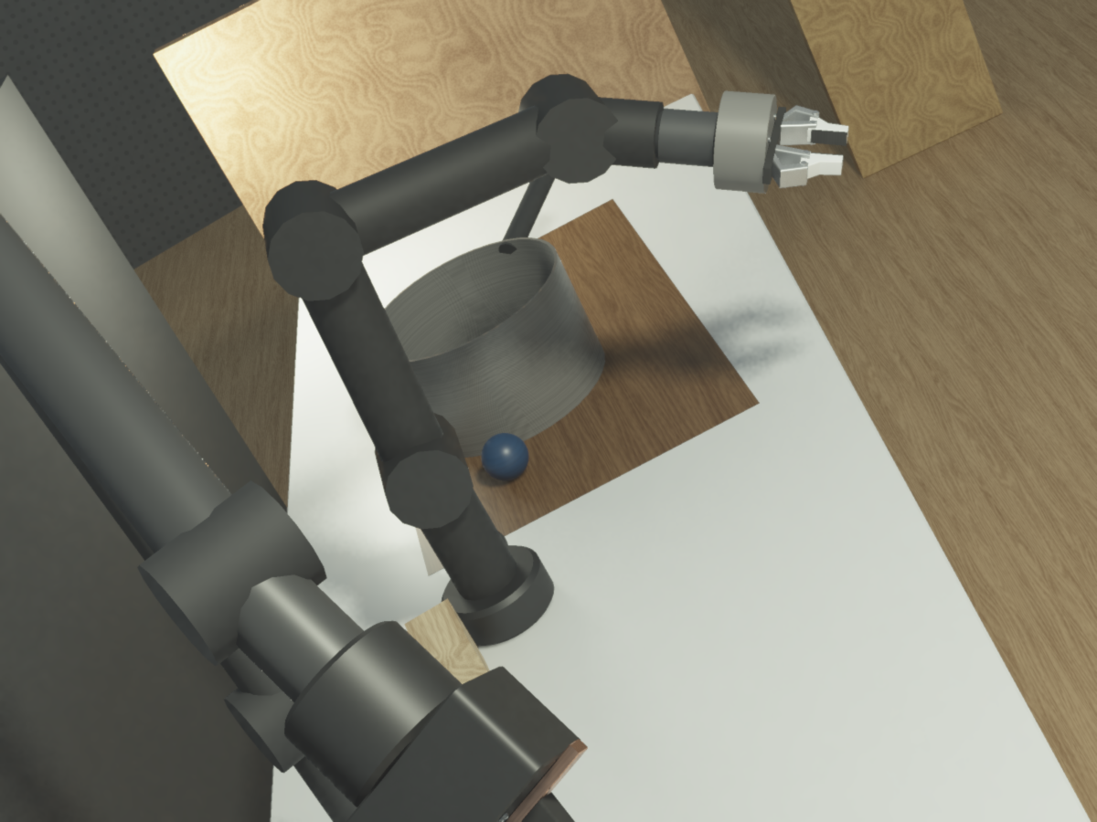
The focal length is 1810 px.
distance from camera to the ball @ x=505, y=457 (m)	1.6
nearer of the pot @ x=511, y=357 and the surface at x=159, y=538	surface at x=159, y=538
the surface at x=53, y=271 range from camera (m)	2.0
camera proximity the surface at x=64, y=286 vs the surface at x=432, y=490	surface at x=432, y=490
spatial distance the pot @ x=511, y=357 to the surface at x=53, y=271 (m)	0.6
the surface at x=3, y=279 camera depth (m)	0.9
